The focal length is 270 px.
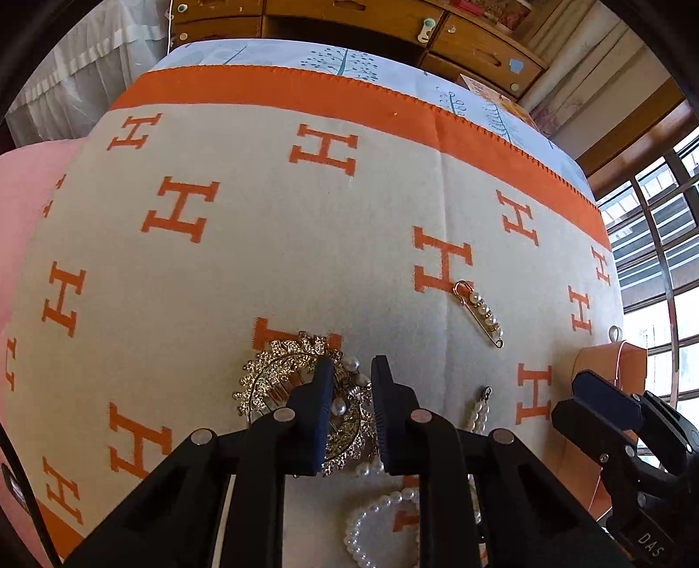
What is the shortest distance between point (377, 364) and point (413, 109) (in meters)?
0.232

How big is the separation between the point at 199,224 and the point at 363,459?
0.161 m

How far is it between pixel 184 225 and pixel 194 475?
13.6cm

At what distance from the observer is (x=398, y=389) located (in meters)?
0.093

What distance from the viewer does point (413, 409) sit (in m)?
0.082

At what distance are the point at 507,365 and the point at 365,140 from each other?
7.55 inches

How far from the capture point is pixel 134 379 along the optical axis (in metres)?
0.105

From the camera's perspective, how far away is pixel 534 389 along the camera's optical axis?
0.156 metres

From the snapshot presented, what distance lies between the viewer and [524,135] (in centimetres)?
26.9

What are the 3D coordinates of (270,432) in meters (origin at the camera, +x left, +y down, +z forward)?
(0.023, 0.043, 0.068)

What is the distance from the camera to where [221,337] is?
125 millimetres

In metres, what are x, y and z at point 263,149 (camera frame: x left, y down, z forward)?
(0.059, -0.093, 0.164)

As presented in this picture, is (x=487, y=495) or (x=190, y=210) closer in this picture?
(x=487, y=495)

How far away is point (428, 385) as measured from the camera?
140 millimetres

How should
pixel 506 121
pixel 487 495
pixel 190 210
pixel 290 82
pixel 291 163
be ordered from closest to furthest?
pixel 487 495 < pixel 190 210 < pixel 291 163 < pixel 290 82 < pixel 506 121

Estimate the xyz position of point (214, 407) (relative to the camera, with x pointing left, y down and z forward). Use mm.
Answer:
(68, 61, 113)

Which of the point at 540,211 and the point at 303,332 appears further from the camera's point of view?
the point at 540,211

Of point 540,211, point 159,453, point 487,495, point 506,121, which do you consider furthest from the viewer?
point 506,121

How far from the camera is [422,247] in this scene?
0.166 m

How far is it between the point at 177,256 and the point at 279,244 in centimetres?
6.1

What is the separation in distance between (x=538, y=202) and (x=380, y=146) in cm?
17.6

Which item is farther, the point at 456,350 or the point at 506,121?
the point at 506,121

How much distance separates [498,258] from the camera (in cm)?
18.0
